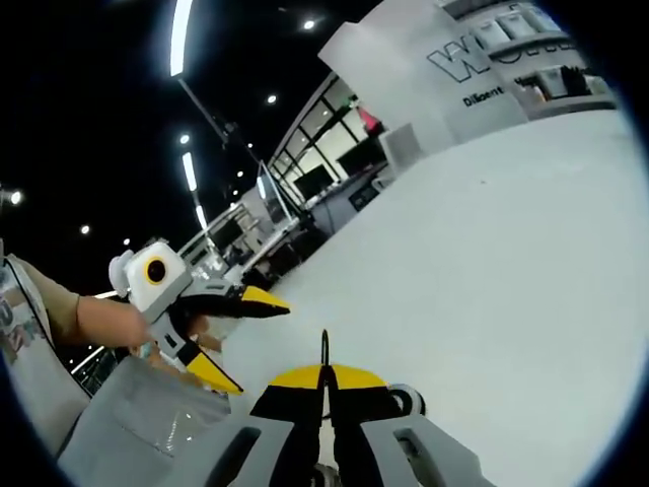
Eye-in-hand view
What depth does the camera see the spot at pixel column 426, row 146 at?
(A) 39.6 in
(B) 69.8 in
(B)
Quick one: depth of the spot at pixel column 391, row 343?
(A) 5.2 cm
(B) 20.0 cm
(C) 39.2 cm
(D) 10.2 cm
(B)
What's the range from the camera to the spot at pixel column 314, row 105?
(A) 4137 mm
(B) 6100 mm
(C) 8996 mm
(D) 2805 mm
(D)
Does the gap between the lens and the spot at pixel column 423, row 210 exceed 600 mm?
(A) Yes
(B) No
(B)
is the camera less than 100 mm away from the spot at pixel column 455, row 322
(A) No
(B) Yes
(A)
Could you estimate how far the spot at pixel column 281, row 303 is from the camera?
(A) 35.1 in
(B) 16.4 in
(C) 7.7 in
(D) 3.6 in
(C)
